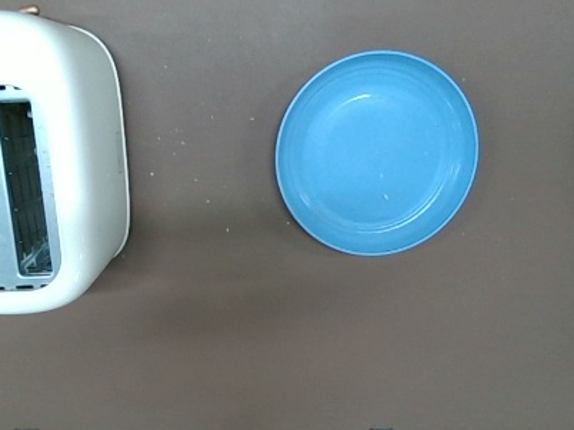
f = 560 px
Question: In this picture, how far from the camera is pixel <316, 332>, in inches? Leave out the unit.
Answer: 23.9

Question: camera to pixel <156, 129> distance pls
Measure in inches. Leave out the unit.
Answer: 21.4

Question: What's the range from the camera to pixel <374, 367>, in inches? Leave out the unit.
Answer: 24.6

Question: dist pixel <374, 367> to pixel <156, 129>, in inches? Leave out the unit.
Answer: 13.9

